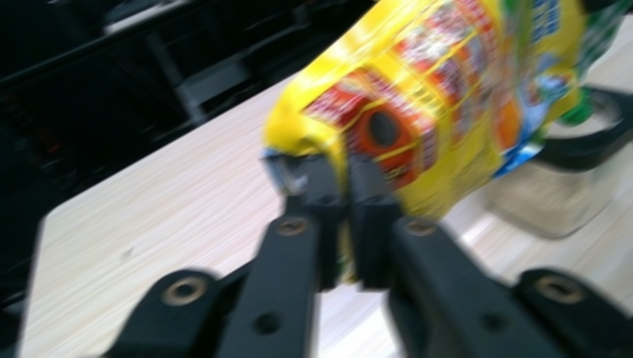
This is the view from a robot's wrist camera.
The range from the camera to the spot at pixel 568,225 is 0.222 meters.
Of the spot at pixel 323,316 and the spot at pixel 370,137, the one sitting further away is the spot at pixel 323,316.
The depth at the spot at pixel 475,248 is 0.247 meters.
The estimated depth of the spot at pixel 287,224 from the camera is 0.075 meters.
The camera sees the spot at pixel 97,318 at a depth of 0.303 meters.
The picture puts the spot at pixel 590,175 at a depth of 0.194 meters.
